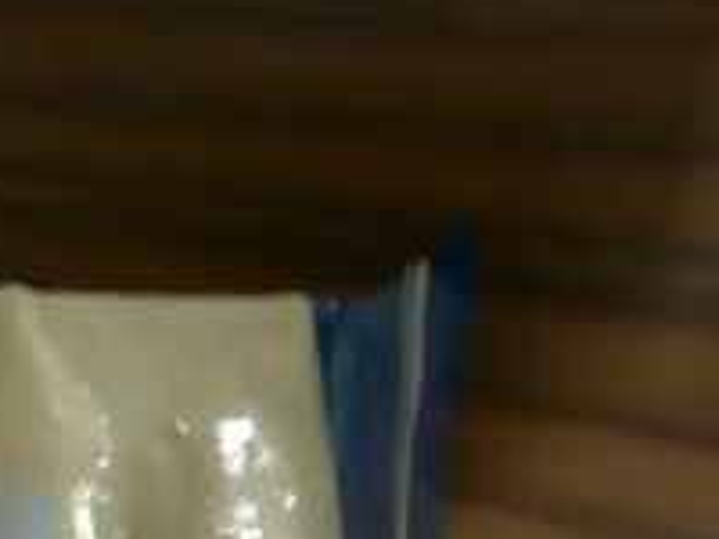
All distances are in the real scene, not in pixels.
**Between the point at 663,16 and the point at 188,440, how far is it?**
From the point at 188,440 to the point at 663,16 it is 0.046 meters.

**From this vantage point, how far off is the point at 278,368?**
Relative to the camera, the point at 278,368 sits at a depth of 0.087 meters.

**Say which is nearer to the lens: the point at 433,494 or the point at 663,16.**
Between the point at 433,494 and the point at 663,16, the one that comes first in depth is the point at 663,16.

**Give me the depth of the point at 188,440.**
From the lens, the point at 188,440 is about 0.089 meters away.

